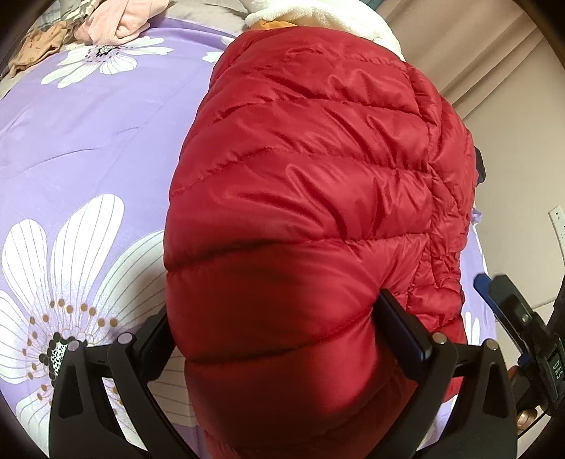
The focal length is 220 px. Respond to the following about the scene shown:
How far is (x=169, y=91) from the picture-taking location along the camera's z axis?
10.35 inches

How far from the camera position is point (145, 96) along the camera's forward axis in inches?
9.45

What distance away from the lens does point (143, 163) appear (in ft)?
0.66

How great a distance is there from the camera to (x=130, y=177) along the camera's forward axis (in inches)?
7.38

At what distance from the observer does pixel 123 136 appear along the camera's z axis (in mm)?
200

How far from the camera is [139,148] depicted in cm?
20.5

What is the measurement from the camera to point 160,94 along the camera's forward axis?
0.25 m
